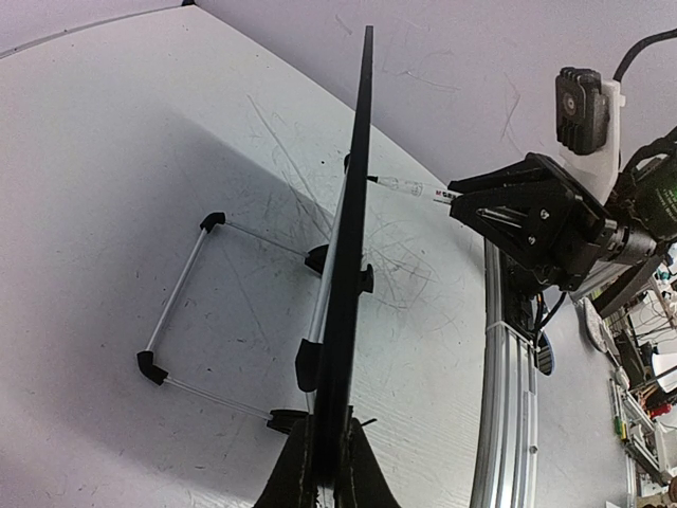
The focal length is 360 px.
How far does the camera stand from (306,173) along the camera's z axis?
428 millimetres

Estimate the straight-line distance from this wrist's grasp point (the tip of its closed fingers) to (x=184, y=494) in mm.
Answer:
163

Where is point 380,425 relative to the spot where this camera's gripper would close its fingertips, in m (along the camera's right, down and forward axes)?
(0.044, 0.104, 0.193)

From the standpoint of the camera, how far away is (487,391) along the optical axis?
385 mm

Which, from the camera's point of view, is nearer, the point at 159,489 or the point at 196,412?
the point at 159,489

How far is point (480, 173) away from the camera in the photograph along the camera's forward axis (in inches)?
25.22

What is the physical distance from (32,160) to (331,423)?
0.327 metres

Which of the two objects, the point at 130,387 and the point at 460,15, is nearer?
the point at 130,387

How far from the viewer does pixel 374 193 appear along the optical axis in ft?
1.596

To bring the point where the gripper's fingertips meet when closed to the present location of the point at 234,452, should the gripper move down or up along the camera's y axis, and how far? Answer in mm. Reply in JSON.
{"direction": "down", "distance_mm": 88}

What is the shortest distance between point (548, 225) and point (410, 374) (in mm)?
202

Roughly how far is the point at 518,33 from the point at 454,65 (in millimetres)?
129

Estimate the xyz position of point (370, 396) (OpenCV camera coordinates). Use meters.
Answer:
(0.036, 0.132, 0.299)

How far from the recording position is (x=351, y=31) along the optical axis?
556 mm

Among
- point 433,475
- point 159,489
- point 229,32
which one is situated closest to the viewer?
point 159,489

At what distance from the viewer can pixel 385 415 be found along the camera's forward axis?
0.967ft

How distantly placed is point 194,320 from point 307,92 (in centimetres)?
43.4

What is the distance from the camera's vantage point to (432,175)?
63.2cm

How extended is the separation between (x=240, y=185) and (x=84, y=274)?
0.183 metres

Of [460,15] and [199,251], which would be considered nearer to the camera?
[199,251]

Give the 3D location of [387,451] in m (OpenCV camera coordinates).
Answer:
(0.050, 0.175, 0.274)

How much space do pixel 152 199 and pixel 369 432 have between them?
27.5cm

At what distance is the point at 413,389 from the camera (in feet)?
1.079

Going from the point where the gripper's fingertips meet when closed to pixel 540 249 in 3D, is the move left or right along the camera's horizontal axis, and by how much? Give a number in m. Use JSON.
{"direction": "right", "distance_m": 0.144}

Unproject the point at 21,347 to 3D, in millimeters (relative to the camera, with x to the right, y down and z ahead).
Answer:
(-199, 65, 168)

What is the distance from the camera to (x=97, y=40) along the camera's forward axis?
1.176 ft

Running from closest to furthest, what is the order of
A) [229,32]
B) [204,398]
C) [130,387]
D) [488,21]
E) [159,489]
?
1. [159,489]
2. [130,387]
3. [204,398]
4. [488,21]
5. [229,32]
